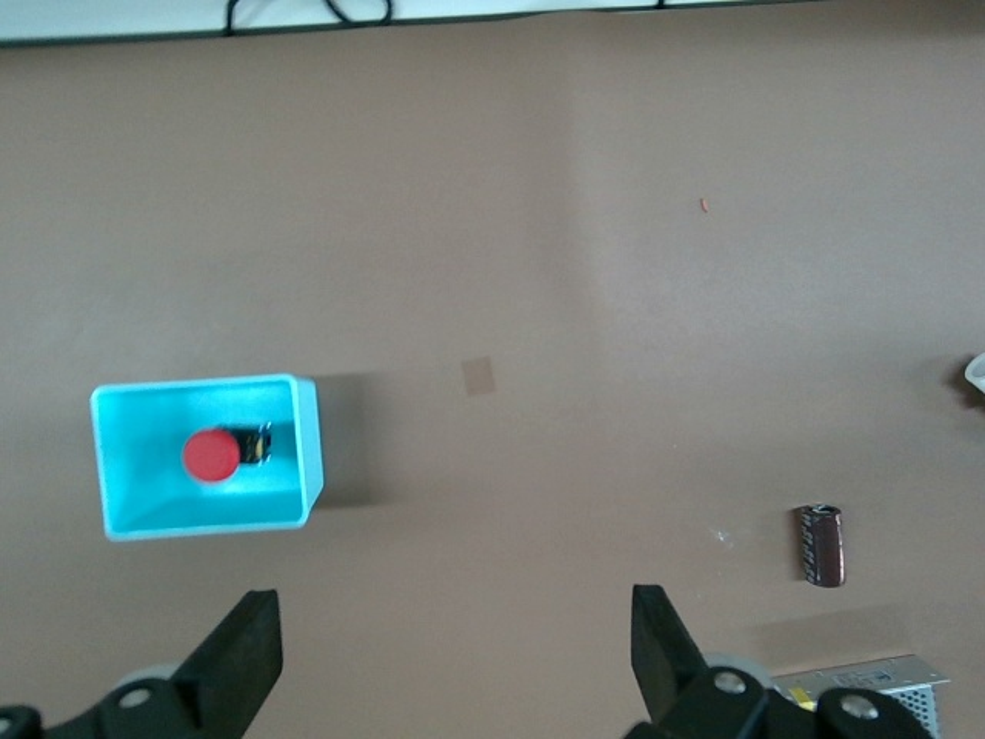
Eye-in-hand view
[request] Longest side of the capacitor seen at <822, 550> — how long?
A. 122 mm B. 65 mm C. 18 mm D. 35 mm
[reply] B.
[request] Any idea how wide the red button seen at <210, 454> is?
A. 78 mm B. 37 mm
[reply] B.
[request] between the red button seen at <210, 454> and the capacitor seen at <822, 550> which is further from camera
A. the red button B. the capacitor
[reply] B.
